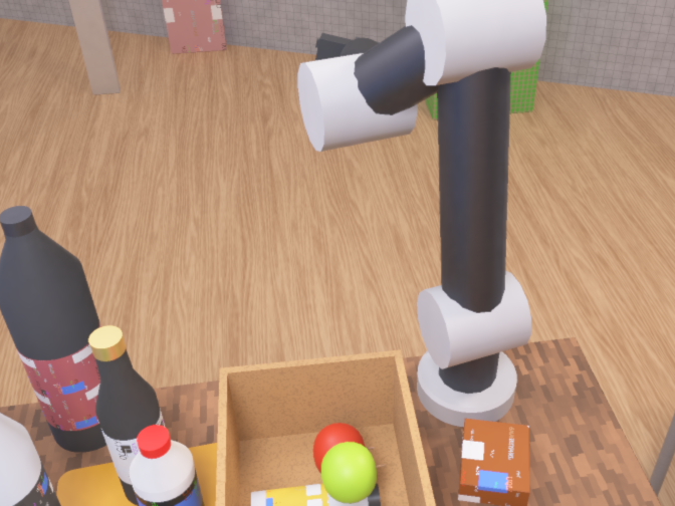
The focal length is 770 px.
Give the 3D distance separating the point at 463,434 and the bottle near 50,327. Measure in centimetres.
46.0

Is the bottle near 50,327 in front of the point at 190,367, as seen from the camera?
Yes.

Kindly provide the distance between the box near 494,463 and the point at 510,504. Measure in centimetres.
4.6

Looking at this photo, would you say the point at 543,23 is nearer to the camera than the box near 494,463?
Yes.

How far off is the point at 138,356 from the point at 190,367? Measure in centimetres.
16.4

